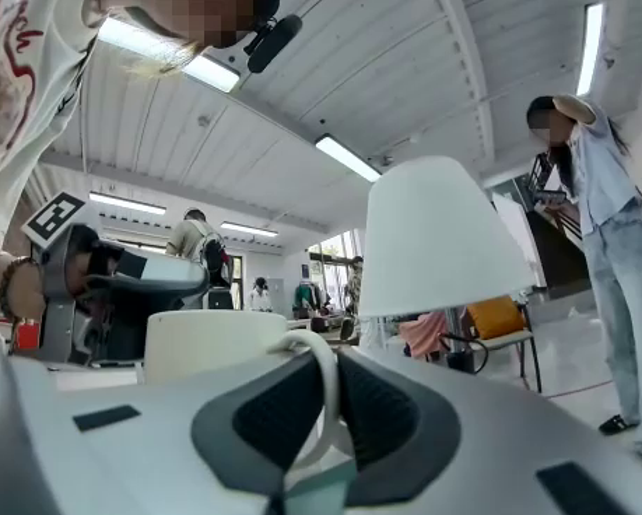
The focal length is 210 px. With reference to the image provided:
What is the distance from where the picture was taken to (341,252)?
628.8 centimetres

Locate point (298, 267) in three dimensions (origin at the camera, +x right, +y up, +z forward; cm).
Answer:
(-67.9, -32.3, 638.6)

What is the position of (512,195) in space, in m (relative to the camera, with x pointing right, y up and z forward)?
(7.060, 2.204, 5.911)

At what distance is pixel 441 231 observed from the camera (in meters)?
0.179

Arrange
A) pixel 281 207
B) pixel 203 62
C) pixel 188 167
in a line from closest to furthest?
pixel 203 62 → pixel 188 167 → pixel 281 207

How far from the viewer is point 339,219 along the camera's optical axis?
16.266 ft

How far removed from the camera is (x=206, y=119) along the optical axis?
1.939m

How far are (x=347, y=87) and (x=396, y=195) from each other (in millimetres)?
2303

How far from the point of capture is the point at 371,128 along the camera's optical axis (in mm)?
2368

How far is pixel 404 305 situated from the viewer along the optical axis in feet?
0.585

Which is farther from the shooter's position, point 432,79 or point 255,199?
point 255,199

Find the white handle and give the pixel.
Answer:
[330,382]

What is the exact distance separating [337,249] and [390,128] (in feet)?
13.948

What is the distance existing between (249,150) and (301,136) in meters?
0.821

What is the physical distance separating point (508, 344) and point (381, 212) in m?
1.536

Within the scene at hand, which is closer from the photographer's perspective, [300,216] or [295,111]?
[295,111]

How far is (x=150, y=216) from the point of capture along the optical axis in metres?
3.716

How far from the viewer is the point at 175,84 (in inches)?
56.73
